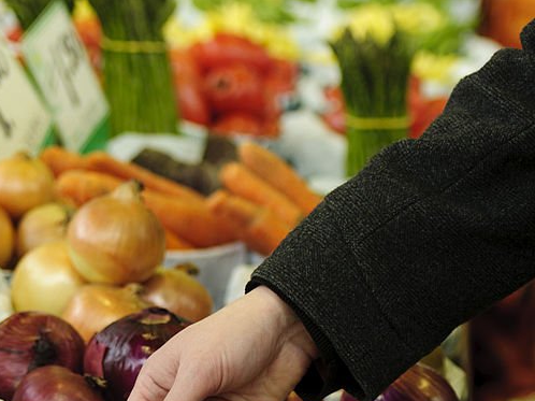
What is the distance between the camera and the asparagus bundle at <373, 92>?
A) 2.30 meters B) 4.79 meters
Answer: A)
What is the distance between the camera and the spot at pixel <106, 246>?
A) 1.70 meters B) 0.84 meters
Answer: A)
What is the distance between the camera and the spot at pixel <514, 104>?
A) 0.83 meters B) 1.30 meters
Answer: B)
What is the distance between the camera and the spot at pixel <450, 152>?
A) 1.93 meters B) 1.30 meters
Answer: B)
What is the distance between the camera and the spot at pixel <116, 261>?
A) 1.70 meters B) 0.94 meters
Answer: A)
